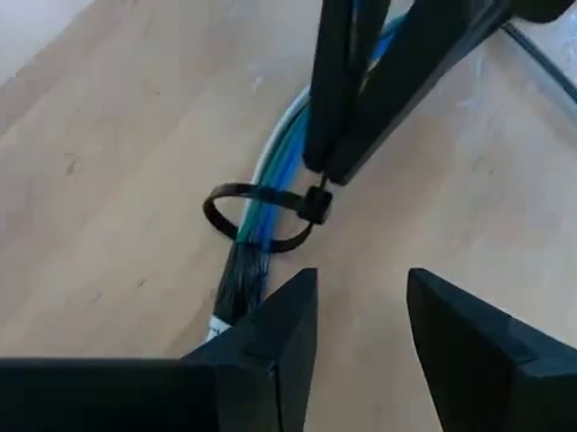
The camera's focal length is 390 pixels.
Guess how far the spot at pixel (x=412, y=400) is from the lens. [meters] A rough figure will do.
0.12

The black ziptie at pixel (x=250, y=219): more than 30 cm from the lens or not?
Nope.

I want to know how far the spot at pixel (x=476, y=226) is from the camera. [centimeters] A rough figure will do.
13

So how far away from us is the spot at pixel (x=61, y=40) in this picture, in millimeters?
150

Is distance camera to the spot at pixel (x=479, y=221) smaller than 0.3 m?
Yep.

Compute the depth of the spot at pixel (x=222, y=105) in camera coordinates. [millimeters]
144

